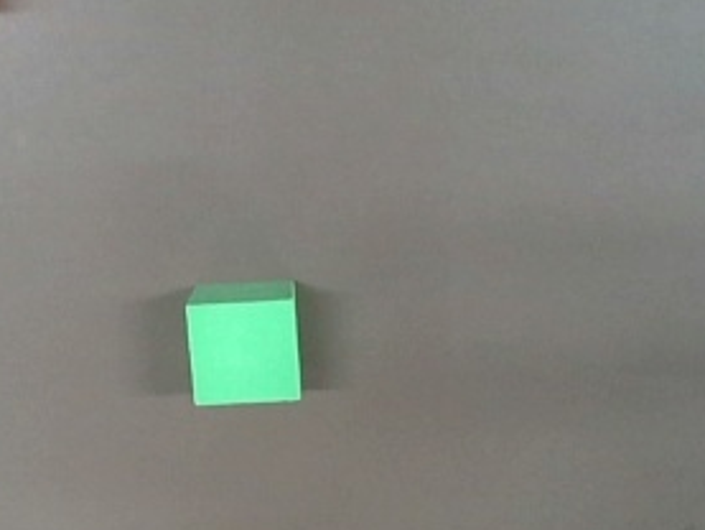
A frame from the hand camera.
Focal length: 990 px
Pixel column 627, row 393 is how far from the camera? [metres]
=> 0.654
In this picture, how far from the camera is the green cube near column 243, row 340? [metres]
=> 0.560
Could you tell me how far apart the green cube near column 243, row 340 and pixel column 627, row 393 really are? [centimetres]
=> 25.7
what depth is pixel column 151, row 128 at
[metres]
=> 0.595
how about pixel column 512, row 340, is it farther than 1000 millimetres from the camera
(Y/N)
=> N.
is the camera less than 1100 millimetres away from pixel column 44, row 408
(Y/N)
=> Y.
